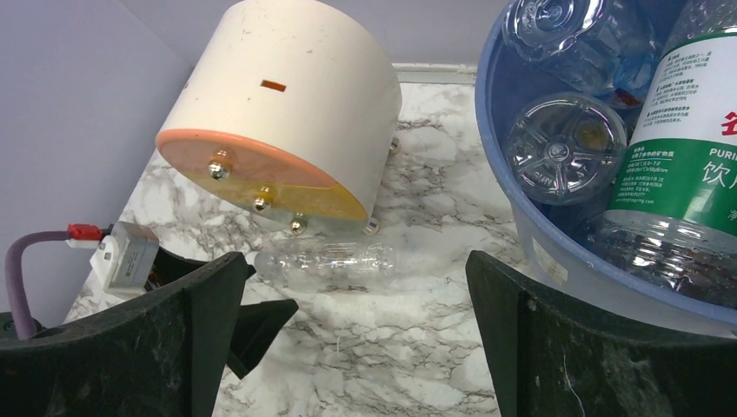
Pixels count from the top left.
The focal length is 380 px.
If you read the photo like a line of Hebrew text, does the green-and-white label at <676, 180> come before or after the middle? before
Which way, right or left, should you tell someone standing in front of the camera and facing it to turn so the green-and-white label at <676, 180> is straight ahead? left
